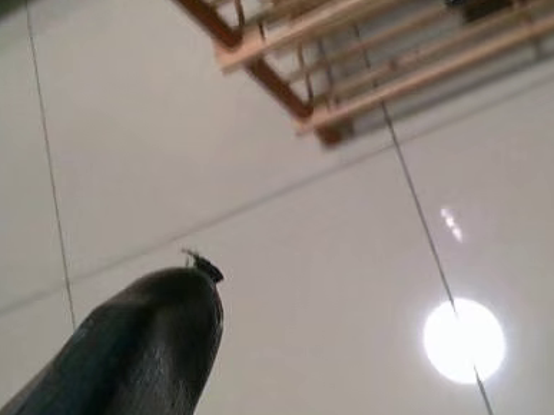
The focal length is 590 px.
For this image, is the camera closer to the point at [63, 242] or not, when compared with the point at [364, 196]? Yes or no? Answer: no
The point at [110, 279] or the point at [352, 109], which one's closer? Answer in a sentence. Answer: That would be the point at [352, 109].
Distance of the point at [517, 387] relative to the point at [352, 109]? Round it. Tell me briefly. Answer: Roughly 16 in in a straight line.
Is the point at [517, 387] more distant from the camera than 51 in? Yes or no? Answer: no
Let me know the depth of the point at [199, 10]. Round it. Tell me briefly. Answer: About 21 in from the camera.
